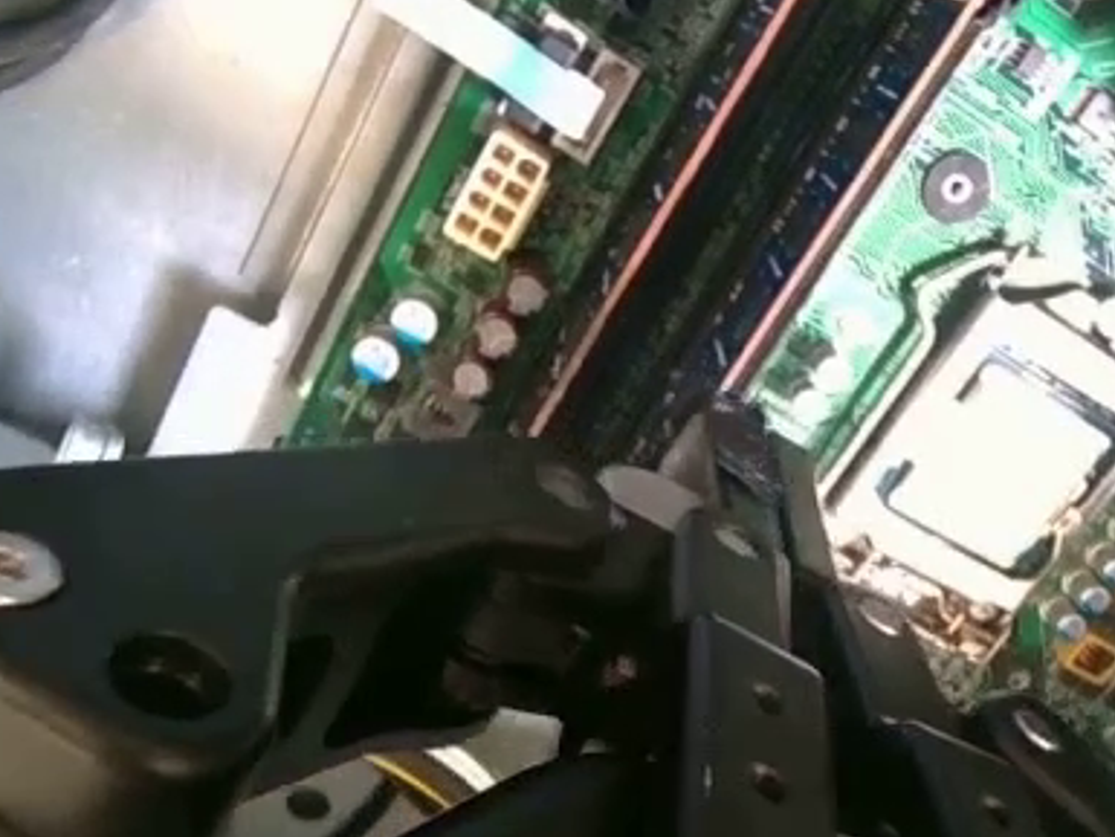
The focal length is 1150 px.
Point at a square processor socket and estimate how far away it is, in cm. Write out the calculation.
Pixel: (1023, 421)
Edges: (901, 564), (1093, 343)
Size in pixels = sqrt((1093 - 901)**2 + (564 - 343)**2) = 293 px
True size ~ 5.5 cm
Depth = focal length * true size / size in pixels = 1150 * 5.5 / 293 = 21.6 cm
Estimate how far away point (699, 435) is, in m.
0.152
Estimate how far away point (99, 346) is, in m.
0.218
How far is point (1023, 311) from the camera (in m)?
0.205
